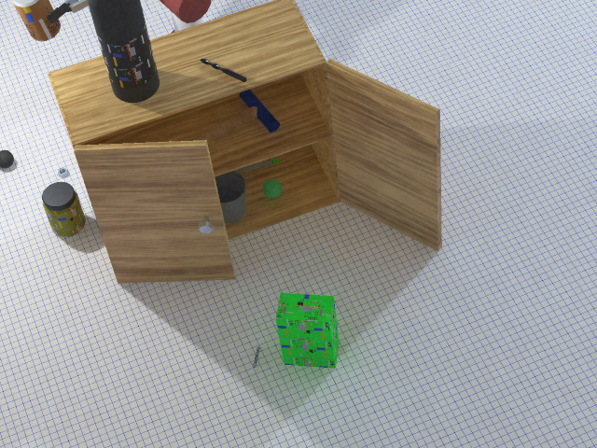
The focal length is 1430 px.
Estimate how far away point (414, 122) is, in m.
2.584
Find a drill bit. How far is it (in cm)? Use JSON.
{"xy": [225, 70], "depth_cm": 262.0}
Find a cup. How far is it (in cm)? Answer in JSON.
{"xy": [232, 195], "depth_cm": 296.5}
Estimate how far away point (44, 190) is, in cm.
291.1
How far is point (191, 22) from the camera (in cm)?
314.5
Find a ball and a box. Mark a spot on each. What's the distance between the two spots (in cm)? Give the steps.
Ball: at (6, 159), depth ≈ 306.3 cm
Box: at (308, 329), depth ≈ 262.0 cm
Gap in the image plane ≈ 72.5 cm
Depth gap = 306.3 - 262.0 = 44.3 cm
Distance = sqrt(gap in the image plane^2 + depth gap^2) = sqrt(72.5^2 + 44.3^2) = 85.0 cm
